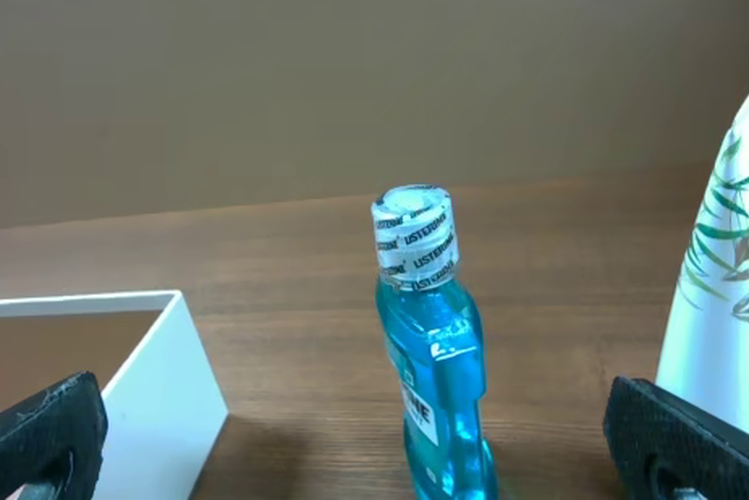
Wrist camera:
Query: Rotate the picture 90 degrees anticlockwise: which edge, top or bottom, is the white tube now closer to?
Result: Top
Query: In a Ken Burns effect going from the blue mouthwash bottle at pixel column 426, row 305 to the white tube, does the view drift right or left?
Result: Right
